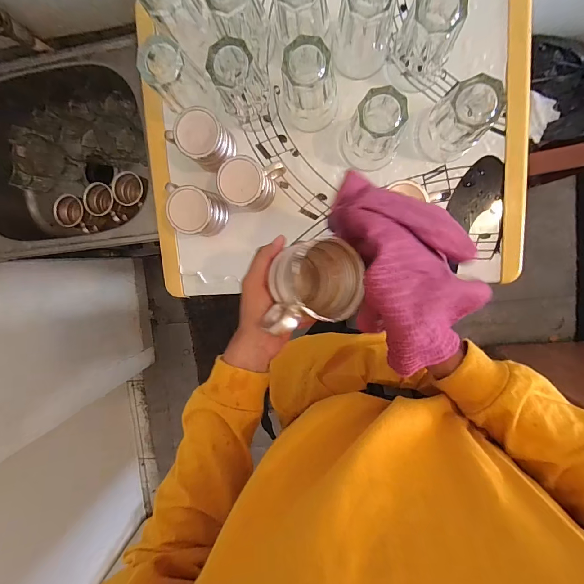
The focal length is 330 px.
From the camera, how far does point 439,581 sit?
183 millimetres

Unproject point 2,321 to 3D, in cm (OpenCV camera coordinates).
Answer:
(-71.5, 7.2, 82.3)

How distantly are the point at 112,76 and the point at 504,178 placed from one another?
0.788 m

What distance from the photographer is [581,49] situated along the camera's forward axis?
2.670 feet

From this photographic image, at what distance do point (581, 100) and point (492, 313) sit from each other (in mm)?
781

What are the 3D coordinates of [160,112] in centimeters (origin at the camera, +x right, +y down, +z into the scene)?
(-22.6, -30.9, 57.4)

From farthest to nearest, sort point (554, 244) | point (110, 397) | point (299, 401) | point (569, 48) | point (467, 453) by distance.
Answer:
1. point (110, 397)
2. point (554, 244)
3. point (569, 48)
4. point (299, 401)
5. point (467, 453)

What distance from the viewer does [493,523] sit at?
0.216 metres

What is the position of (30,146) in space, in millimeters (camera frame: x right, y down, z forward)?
(-605, -335, 770)

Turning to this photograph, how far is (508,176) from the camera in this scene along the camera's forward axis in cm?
53.3

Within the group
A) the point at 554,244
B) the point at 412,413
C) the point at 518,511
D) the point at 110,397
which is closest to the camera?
the point at 518,511

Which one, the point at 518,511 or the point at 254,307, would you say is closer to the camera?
the point at 518,511

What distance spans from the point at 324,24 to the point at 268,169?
21.4 cm

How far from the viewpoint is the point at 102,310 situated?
1.160m

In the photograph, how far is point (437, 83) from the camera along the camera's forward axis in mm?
527

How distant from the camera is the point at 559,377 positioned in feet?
3.229

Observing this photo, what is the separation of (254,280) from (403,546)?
0.774 feet

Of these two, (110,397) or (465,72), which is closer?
(465,72)

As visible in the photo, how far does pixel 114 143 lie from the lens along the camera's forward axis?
748 mm

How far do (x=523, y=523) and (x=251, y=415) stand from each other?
0.242 metres

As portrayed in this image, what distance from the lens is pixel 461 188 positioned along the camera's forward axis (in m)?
0.546

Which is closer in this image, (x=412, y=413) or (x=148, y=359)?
(x=412, y=413)

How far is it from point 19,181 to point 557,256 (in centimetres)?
179.4
